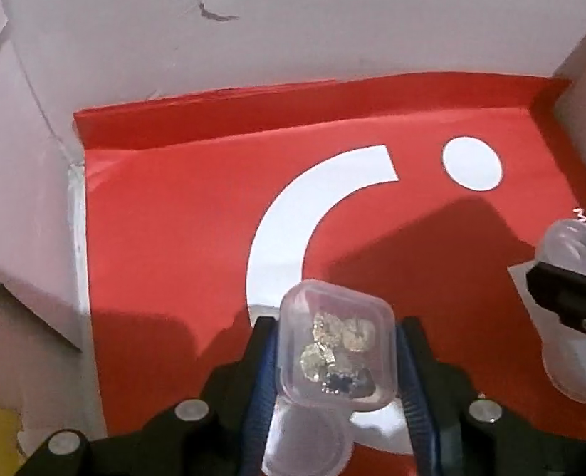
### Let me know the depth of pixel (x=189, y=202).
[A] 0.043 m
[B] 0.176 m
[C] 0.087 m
B

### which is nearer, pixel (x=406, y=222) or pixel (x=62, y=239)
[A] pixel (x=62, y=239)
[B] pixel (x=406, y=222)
A

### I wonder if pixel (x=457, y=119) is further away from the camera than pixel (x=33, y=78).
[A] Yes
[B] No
A

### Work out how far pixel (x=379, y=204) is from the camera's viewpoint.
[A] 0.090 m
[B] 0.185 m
B

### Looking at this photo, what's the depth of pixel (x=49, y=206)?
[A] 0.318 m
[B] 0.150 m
B

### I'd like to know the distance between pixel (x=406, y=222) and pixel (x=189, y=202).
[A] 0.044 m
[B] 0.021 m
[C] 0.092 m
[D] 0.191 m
C

